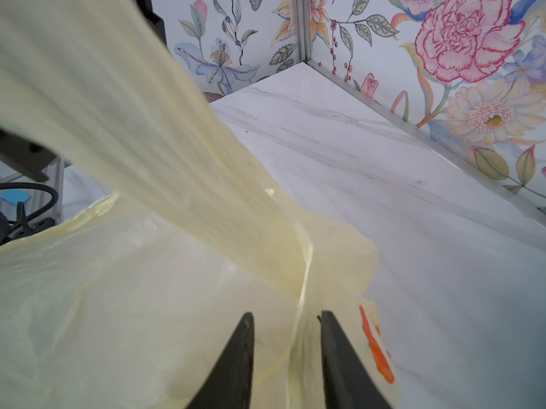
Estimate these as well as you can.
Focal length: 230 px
Which is the more distant of the spot at (x=431, y=314) and the spot at (x=450, y=90)?
The spot at (x=450, y=90).
Which of the two, the spot at (x=479, y=353) or the spot at (x=220, y=17), is further from the camera?
The spot at (x=220, y=17).
Quick one: depth of the spot at (x=476, y=313)?
0.280 meters.
Can you estimate how far the spot at (x=450, y=90) is from the spot at (x=476, y=313)?
0.351 meters.
In terms of depth, which comes first from the camera: the spot at (x=507, y=67) or the spot at (x=342, y=38)?
The spot at (x=507, y=67).
